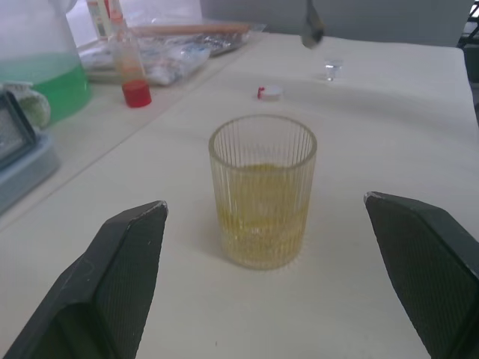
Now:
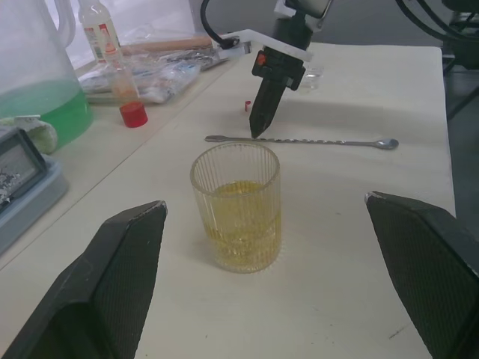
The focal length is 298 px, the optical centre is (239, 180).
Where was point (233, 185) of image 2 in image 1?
[253, 167]
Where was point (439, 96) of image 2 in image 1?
[467, 95]
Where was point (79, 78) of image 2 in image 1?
[79, 54]
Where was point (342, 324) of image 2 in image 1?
[381, 337]
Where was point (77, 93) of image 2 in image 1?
[76, 66]
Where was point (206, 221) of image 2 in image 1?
[223, 205]
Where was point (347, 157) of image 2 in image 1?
[372, 150]
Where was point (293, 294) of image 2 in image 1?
[319, 297]
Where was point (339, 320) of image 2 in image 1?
[377, 331]
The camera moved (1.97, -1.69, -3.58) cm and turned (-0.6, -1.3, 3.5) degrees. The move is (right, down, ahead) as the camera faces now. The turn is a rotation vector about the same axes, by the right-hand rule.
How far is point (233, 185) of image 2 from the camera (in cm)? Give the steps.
Match in image 1: (253, 167)
Lens distortion: small
Without the rotation = (253, 167) rotated by (0.6, 1.3, -3.5) degrees = (259, 163)
Shift in x = 259 − 233 = 26 px
Pixels from centre = 259 − 239 = 20 px
Depth = (focal length × move right − pixels from centre × move ahead) ÷ shift = (298 × 1.97 − 20 × (-3.58)) ÷ 26 = (587.06 − (-71.6)) ÷ 26 = 658.66 ÷ 26 = 25.3 cm
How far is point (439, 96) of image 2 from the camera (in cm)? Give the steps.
Match in image 1: (467, 95)
Lens distortion: small
Without the rotation = (467, 95) rotated by (0.6, 1.3, -3.5) degrees = (473, 76)
Shift in x = 473 − 439 = 34 px
Pixels from centre = 473 − 239 = 234 px
Depth = (focal length × move right − pixels from centre × move ahead) ÷ shift = (298 × 1.97 − 234 × (-3.58)) ÷ 34 = (587.06 − (-837.72)) ÷ 34 = 1424.78 ÷ 34 = 41.9 cm
